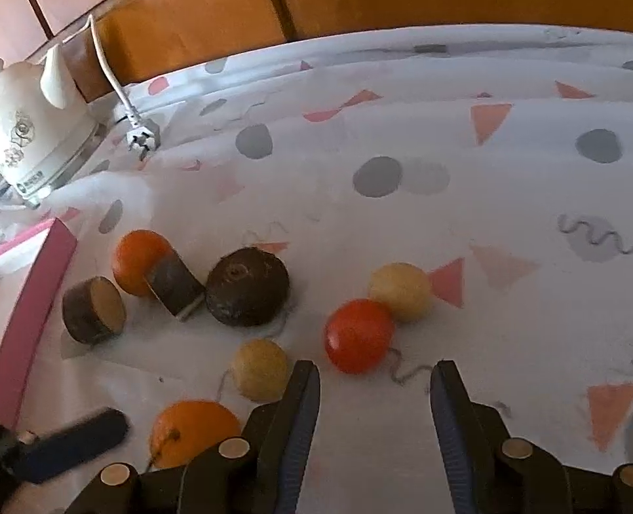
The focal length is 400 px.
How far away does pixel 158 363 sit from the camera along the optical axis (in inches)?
7.72

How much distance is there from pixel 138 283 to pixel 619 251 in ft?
0.829

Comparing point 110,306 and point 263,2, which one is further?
point 263,2

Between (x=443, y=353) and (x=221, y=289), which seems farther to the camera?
(x=221, y=289)

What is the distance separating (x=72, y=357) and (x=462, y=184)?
0.258 metres

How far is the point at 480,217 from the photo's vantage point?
0.195 m

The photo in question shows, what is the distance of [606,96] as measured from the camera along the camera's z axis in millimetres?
217

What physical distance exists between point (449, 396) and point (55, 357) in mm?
247

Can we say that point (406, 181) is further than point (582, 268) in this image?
Yes

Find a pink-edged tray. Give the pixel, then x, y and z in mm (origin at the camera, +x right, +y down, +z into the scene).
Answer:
[33, 311], at (-209, 37, 240)

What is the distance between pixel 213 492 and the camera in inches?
2.55

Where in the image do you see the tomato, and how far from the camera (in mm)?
[359, 336], 151 mm

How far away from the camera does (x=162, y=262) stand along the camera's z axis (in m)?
0.198

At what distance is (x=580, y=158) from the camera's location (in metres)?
0.193

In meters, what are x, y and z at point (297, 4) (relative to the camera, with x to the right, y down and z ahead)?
(-0.027, -0.251, 0.346)

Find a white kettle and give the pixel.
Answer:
[25, 128]

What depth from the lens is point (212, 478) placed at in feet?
0.225

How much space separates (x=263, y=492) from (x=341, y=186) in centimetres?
19.6

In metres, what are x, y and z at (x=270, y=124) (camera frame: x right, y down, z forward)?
(-0.034, -0.093, 0.273)

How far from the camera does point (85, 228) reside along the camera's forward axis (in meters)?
0.310
